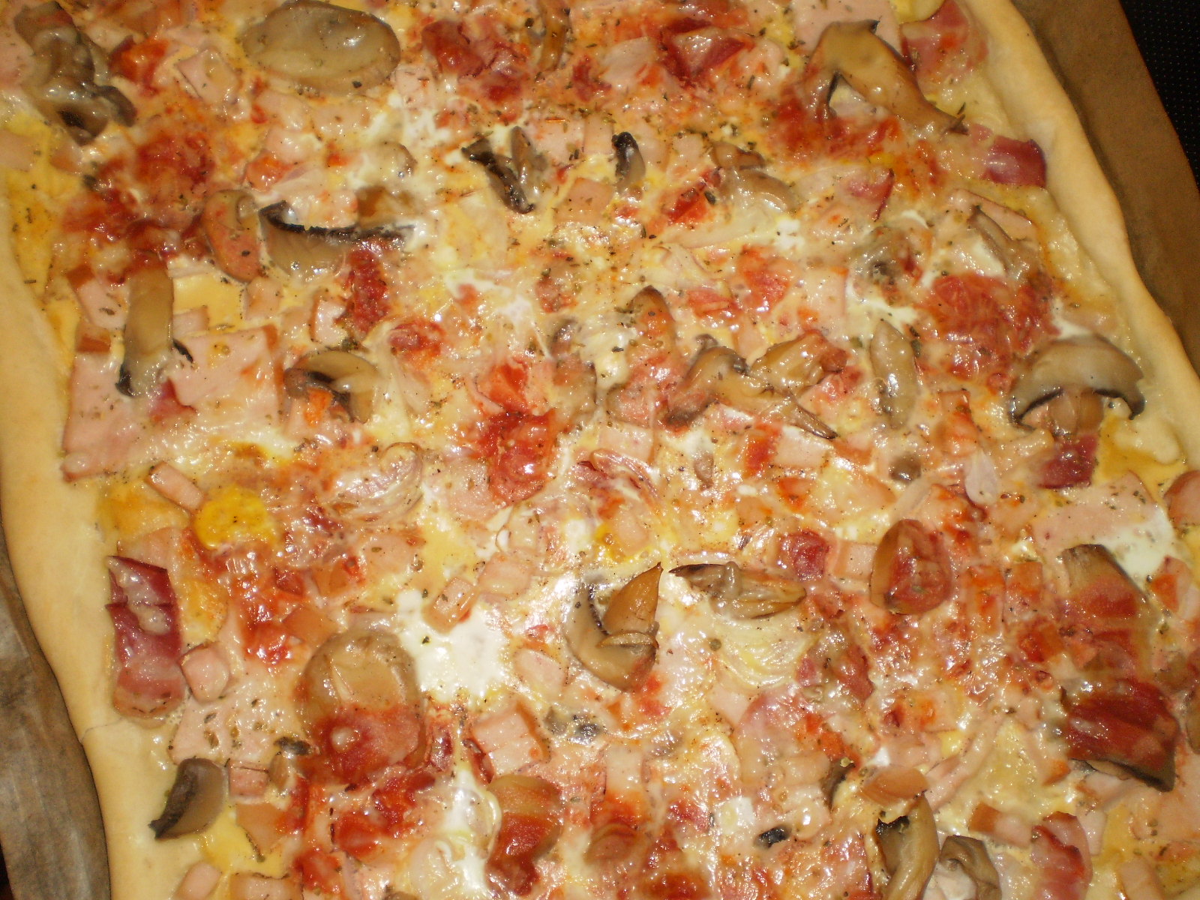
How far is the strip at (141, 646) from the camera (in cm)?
36.5
